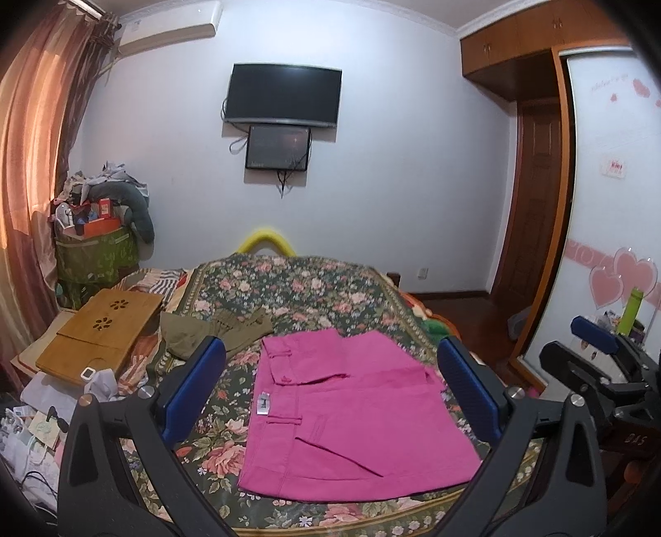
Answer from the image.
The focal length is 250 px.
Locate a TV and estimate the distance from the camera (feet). column 285, row 97, 4.4 ft
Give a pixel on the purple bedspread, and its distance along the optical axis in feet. No purple bedspread visible
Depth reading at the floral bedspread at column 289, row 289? Approximately 3.0 ft
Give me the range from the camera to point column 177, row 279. Approximately 3.3 ft
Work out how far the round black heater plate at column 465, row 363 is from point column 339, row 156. Not found
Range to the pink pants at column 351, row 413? Approximately 1.1 ft
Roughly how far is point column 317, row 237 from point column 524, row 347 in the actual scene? Approximately 5.2 ft
